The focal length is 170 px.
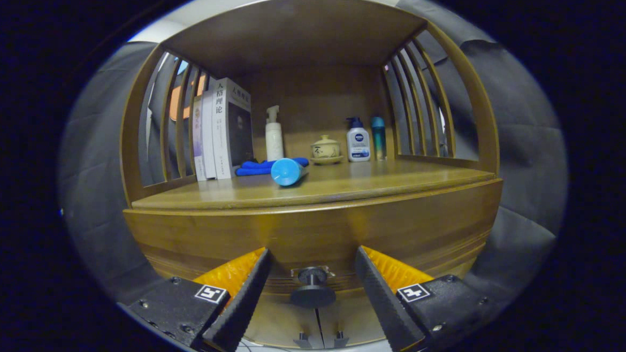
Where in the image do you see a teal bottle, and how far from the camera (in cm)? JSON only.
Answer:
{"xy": [379, 137], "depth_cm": 51.1}

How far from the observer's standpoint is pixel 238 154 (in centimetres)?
41.3

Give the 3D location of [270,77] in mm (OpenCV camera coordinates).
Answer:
(-151, -401, 501)

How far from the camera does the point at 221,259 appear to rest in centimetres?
13.9

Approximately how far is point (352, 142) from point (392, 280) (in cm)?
47.2

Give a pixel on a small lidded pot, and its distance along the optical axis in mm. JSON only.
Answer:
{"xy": [326, 149], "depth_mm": 487}

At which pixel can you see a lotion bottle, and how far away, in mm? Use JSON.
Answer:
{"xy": [358, 142], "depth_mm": 501}

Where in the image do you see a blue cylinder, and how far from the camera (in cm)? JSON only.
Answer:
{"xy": [288, 171], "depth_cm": 19.2}

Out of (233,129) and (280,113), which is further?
(280,113)

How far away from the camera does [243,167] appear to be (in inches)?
16.00

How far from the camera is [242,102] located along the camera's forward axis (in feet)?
1.397

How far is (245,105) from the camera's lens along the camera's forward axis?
1.462 ft

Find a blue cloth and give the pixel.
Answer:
(259,167)

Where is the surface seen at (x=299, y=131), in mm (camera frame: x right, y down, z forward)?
(-45, -166, 546)

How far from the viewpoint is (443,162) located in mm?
267

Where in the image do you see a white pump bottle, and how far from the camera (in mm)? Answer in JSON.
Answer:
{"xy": [274, 135], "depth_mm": 489}

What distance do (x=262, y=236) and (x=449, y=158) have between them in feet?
1.101

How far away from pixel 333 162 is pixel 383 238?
37.0 cm

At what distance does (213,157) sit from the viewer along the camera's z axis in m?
0.353

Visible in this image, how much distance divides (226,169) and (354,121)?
0.404m

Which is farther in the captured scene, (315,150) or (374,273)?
(315,150)

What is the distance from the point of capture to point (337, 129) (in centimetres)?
54.5

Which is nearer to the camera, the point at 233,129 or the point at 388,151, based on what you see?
the point at 233,129
